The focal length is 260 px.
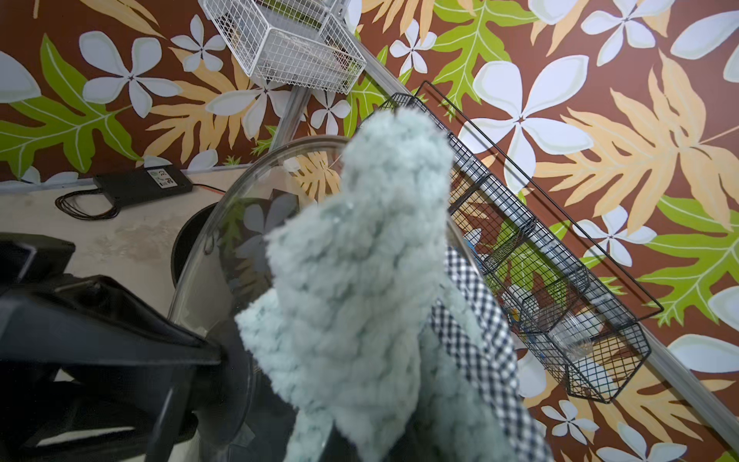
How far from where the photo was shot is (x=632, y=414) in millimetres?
506

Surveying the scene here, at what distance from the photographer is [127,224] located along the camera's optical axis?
1.550ft

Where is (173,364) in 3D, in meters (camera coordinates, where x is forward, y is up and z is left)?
(0.120, -0.058, 0.090)

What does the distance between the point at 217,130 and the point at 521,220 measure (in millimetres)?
721

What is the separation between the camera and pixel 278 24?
20.39 inches

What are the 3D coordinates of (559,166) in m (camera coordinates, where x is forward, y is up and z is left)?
(0.466, 0.106, -0.344)

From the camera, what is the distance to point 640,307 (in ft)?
1.49

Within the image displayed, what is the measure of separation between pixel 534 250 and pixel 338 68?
1.736ft

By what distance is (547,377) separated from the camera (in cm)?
57.7

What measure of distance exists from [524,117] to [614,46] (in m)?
0.14

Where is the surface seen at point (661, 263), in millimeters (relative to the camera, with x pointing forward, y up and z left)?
(425, -51, -484)

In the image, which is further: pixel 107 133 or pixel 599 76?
pixel 107 133

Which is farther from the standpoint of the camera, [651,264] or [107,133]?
[107,133]

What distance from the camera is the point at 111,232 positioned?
1.476 feet

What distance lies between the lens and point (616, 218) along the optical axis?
17.35 inches

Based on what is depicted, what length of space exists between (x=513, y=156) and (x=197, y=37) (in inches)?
24.71

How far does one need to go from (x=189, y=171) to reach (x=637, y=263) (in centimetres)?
97.5

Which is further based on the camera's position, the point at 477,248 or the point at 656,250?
the point at 477,248

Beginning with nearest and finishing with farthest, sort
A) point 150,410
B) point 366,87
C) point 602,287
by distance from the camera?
point 150,410 < point 602,287 < point 366,87

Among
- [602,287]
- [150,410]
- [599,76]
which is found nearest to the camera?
[150,410]

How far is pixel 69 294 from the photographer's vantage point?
0.356 ft

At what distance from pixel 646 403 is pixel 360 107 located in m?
0.83

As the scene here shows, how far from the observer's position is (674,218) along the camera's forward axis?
0.40 m
